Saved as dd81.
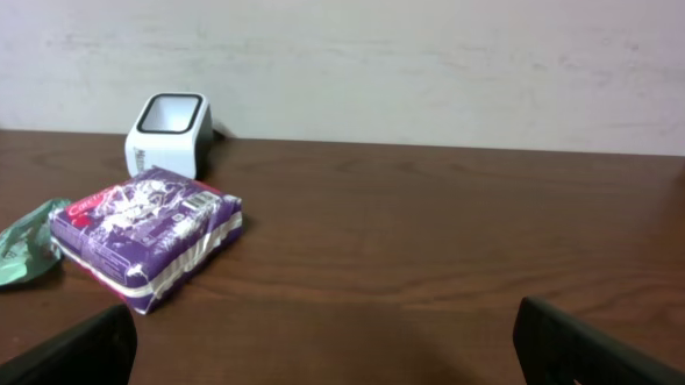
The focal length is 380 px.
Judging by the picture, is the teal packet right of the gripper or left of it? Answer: Left
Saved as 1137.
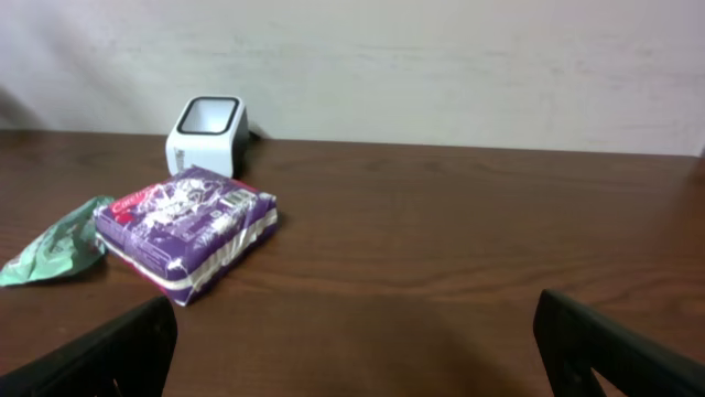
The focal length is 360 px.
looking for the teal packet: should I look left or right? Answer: Left
